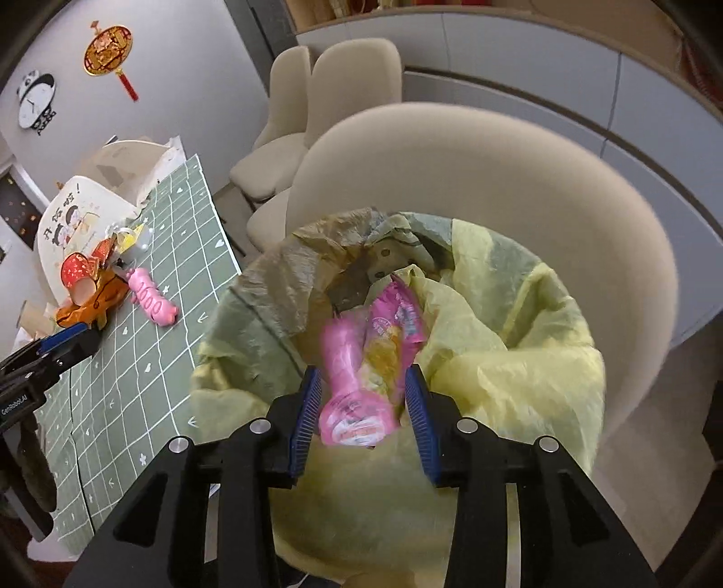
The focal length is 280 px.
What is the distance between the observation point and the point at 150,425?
0.211 metres

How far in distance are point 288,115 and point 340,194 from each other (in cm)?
121.9

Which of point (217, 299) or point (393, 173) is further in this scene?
point (217, 299)

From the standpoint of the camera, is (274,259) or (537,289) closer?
(537,289)

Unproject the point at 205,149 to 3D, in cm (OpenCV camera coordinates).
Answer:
(-117.3, -115.6, 161.5)

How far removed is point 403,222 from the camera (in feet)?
0.636

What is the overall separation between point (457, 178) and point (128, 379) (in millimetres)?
408

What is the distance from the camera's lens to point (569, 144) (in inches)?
4.76

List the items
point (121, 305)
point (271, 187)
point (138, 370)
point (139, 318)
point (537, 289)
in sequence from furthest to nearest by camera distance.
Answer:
point (271, 187) > point (121, 305) > point (139, 318) > point (138, 370) > point (537, 289)

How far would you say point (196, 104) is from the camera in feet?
4.331

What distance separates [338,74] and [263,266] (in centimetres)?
76.0

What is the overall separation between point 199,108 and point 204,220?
6.056 feet

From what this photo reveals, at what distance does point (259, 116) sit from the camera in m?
1.679

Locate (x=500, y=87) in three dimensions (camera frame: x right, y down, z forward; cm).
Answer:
(31.5, -49.1, 43.4)

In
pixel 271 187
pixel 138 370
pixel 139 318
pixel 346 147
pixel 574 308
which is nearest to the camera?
pixel 574 308

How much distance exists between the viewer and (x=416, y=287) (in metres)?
0.187

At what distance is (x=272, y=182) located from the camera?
986mm

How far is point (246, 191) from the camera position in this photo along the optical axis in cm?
107.9

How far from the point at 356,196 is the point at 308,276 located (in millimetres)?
80

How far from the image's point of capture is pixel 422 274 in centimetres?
19.9

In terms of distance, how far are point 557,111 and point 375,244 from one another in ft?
1.809

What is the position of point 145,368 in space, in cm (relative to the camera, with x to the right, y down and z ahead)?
(-25.5, 7.6, 24.9)

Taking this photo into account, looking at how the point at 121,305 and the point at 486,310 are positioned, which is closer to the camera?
the point at 486,310
